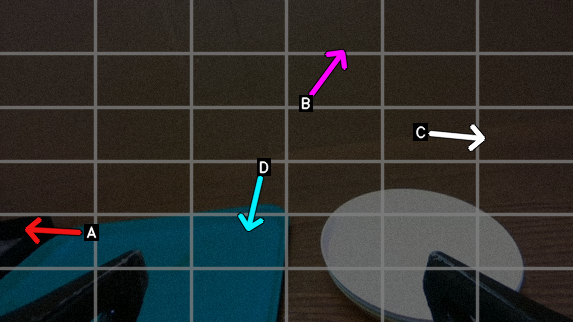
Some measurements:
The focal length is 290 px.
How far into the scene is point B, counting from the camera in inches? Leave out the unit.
21.2
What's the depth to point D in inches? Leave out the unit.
16.4
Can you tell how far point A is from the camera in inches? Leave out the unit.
19.7
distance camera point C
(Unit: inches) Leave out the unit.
20.1
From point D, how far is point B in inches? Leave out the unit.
14.2
